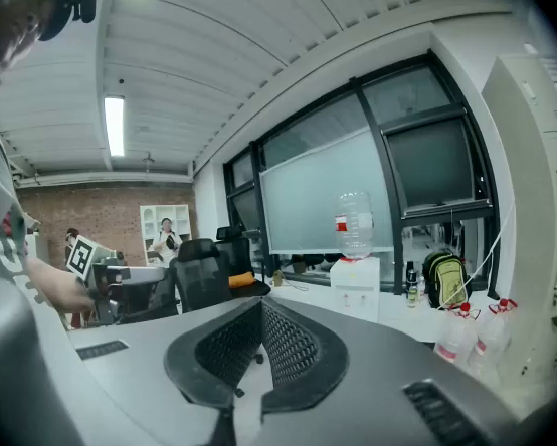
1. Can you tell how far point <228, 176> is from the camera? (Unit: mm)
2903 mm
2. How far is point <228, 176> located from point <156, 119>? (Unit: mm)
1652 mm
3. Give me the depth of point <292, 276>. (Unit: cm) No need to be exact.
207 cm
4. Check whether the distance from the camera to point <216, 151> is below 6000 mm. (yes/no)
yes
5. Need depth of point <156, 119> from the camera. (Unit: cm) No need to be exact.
148 cm
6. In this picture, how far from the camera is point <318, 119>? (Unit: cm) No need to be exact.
164 cm
